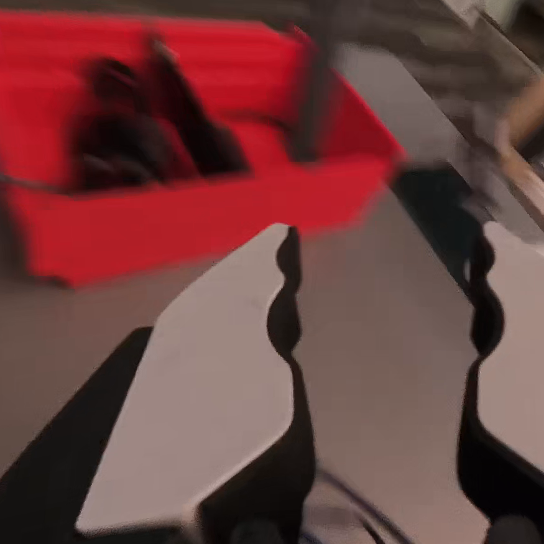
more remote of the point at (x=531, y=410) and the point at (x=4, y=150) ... the point at (x=4, y=150)
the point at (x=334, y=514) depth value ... 339 millimetres
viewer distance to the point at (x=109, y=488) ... 73 millimetres
